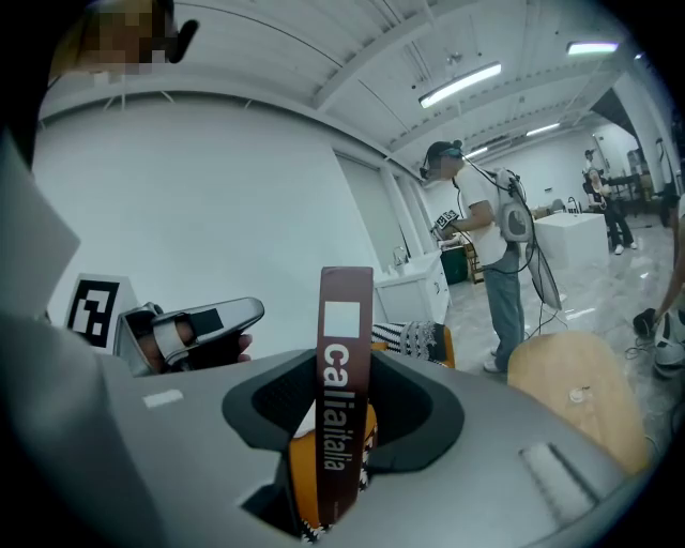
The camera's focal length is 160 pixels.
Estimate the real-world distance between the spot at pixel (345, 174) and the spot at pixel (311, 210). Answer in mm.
1128 mm
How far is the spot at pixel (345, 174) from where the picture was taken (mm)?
1929 mm
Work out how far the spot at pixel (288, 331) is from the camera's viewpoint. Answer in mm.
848 mm
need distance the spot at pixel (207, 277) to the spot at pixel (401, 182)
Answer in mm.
3826 mm
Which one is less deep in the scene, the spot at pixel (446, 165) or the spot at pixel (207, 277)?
The spot at pixel (207, 277)
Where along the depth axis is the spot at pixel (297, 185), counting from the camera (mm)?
1114 mm
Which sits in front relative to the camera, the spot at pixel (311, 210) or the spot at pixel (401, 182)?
The spot at pixel (311, 210)
